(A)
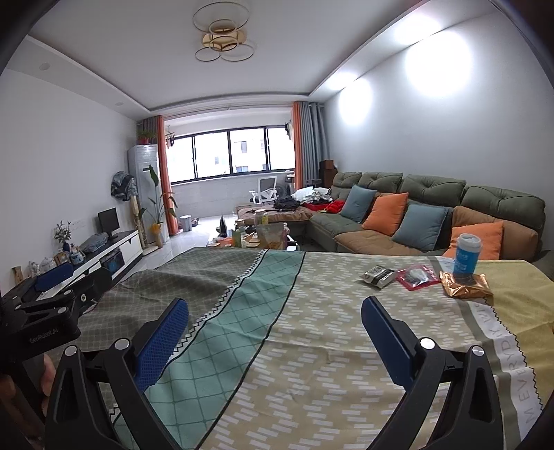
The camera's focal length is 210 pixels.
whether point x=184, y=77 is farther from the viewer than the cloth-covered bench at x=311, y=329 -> yep
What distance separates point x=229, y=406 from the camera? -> It's about 0.14 meters away.
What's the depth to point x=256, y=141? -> Estimated at 4.79 meters.
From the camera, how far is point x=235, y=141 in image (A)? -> It's roughly 4.71 meters from the lens.
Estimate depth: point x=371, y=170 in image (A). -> Maybe 2.50 meters.
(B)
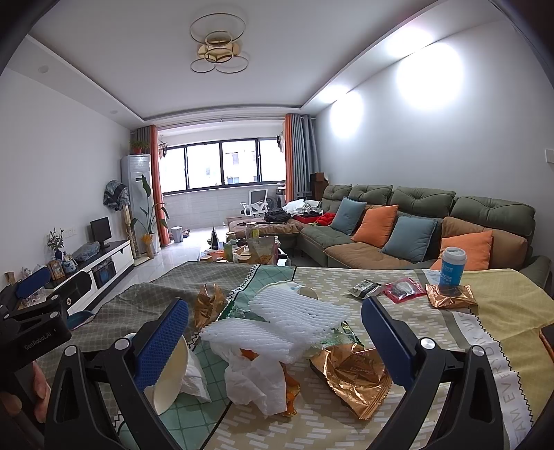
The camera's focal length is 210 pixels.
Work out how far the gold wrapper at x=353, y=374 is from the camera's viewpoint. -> It's 0.17 meters away.
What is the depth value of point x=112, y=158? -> Maybe 2.47 meters.
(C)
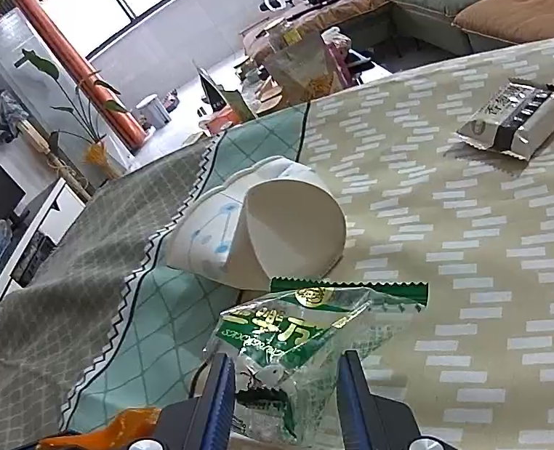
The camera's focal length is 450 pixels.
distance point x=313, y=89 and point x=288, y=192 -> Just about 0.96 meters.
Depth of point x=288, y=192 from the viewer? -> Somewhere near 0.19 meters.
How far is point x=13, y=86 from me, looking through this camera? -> The camera is 2.84 meters from point x=13, y=86.
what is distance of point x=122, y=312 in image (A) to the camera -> Looks like 0.26 meters.
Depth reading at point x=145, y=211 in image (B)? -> That's 2.95 meters.
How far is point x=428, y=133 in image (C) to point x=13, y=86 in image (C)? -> I get 3.47 meters.
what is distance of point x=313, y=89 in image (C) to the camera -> It's roughly 1.09 meters from the lens.
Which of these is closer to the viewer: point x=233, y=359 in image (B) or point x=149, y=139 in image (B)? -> The closer one is point x=233, y=359 in image (B).
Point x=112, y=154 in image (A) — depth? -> Around 2.31 meters.
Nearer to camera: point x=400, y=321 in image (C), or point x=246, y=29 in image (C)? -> Point x=400, y=321 in image (C) is closer.
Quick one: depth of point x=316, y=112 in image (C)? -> Roughly 0.31 meters from the viewpoint.
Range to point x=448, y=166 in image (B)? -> 1.25 meters from the camera.
